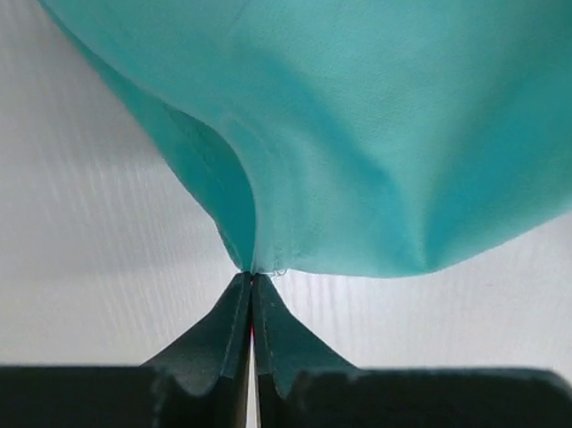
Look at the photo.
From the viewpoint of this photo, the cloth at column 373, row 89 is 0.17m away.
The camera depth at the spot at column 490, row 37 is 0.17m.
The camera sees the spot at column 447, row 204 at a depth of 0.20m.
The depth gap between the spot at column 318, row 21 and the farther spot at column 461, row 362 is 0.11m.
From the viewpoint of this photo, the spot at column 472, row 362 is 0.27m away.
